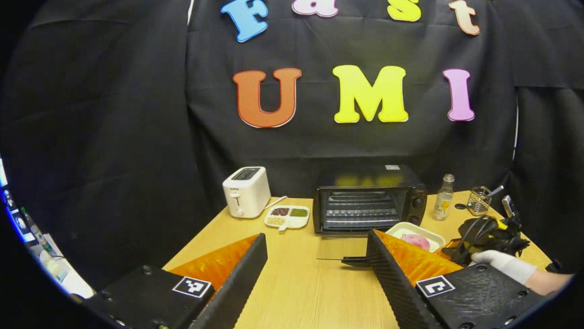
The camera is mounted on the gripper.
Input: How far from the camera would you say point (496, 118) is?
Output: Maybe 0.736 meters.
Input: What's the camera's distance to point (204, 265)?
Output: It's about 0.105 meters away.
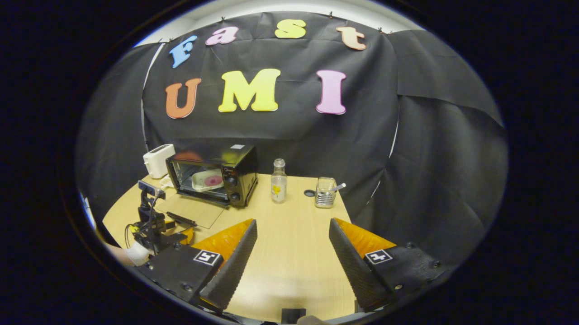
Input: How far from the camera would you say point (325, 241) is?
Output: Maybe 0.384 meters.
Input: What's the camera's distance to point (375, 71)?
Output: It's about 0.598 meters away.
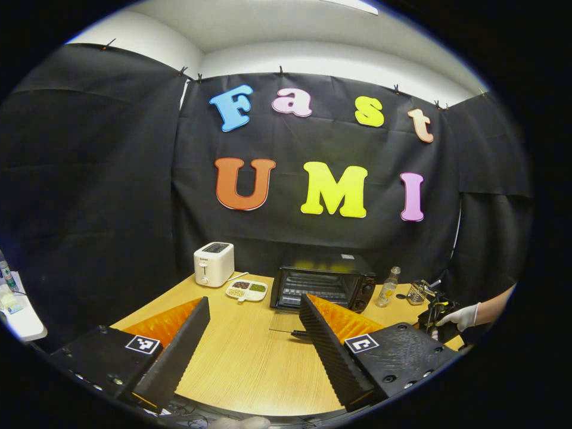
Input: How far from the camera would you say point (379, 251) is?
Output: Maybe 0.964 meters.
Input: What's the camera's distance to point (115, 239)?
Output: It's about 0.592 meters away.
